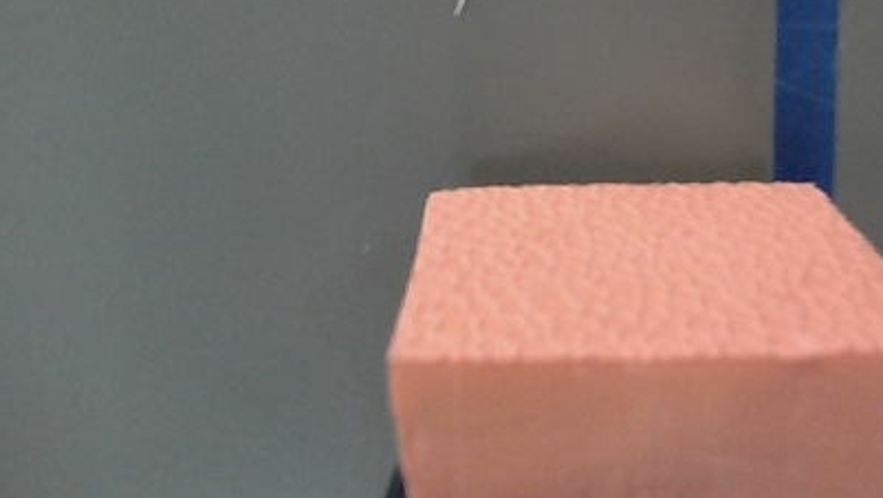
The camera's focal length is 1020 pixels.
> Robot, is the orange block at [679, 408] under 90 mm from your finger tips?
yes
